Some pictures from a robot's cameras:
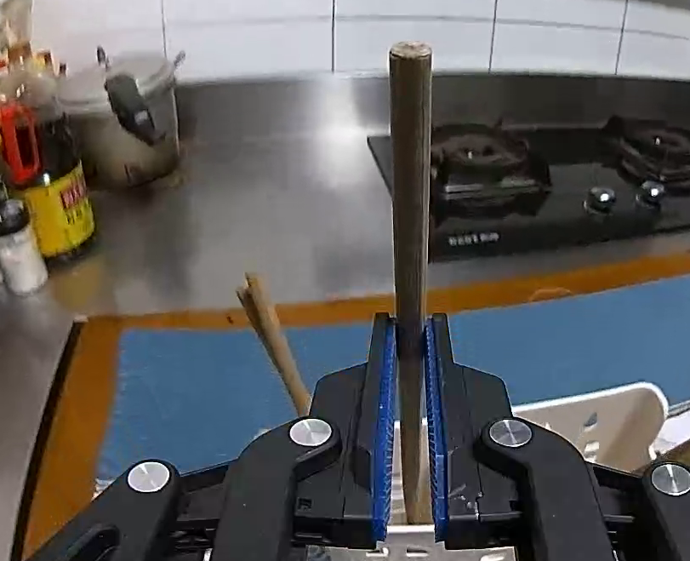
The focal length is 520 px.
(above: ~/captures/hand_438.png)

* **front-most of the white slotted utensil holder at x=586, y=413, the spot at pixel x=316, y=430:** The spot at pixel x=316, y=430.
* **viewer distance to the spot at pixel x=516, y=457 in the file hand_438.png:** 7.4 cm.
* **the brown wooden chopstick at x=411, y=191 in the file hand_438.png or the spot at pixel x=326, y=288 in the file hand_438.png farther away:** The spot at pixel x=326, y=288 in the file hand_438.png.
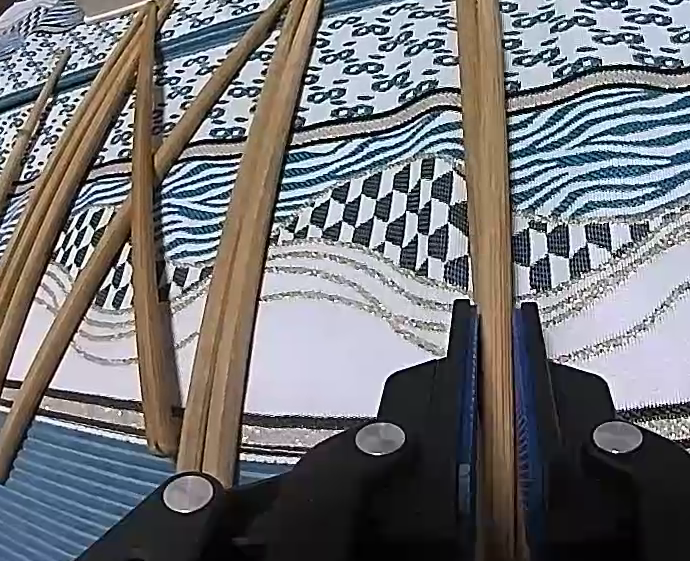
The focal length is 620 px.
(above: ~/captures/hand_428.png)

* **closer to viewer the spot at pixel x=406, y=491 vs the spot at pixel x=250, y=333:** The spot at pixel x=406, y=491.
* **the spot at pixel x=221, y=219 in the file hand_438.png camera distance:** 74.7 cm.
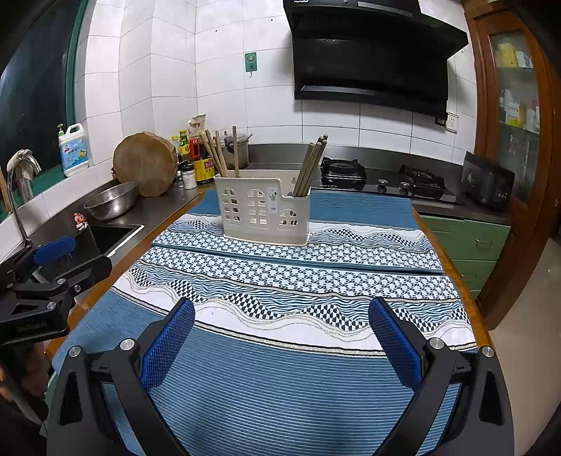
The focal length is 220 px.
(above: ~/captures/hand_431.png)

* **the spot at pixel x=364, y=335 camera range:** 26.1 cm.
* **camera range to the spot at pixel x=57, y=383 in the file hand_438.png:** 48.9 cm.
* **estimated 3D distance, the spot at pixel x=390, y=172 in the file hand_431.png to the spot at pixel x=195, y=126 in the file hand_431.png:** 105.0 cm.
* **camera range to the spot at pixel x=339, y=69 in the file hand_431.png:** 83.6 cm.
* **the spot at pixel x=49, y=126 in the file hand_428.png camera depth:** 29.4 cm.
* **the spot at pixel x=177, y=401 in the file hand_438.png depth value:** 44.7 cm.
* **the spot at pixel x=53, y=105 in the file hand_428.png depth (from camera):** 30.6 cm.
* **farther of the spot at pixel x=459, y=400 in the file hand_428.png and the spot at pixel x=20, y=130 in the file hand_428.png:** The spot at pixel x=20, y=130 in the file hand_428.png.
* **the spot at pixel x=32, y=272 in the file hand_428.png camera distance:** 22.3 cm.
